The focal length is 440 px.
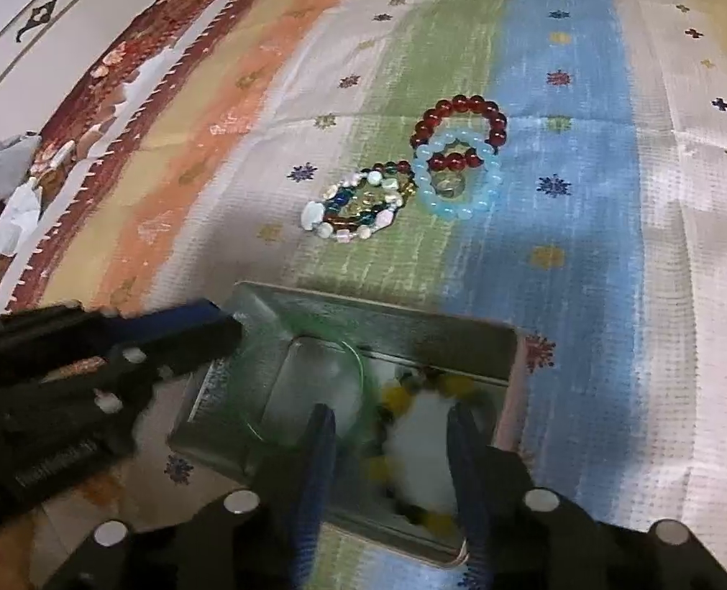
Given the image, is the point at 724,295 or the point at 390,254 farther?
the point at 390,254

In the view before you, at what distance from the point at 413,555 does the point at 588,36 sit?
16.81 inches

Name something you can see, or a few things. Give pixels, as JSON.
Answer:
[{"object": "green bangle", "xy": [351, 351]}, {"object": "yellow-and-black bead bracelet", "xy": [394, 397]}]

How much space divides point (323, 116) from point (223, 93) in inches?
6.69

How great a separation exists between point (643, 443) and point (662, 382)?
33mm

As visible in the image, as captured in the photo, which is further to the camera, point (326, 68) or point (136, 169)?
point (136, 169)

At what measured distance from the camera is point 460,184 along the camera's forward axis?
28.8 centimetres

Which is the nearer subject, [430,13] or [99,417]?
[99,417]

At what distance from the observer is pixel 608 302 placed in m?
0.215

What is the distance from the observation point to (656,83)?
27.2cm

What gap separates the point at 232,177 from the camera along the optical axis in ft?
1.201

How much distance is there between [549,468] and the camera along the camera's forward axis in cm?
18.6

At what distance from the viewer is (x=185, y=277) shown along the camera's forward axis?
1.063 ft

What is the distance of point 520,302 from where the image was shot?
234 millimetres

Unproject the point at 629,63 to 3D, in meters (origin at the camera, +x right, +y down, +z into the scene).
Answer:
(0.223, -0.203, 0.291)

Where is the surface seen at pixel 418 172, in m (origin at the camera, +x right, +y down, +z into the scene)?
(0.038, -0.086, 0.298)

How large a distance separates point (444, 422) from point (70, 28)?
1.114m

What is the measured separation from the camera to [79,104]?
643 millimetres
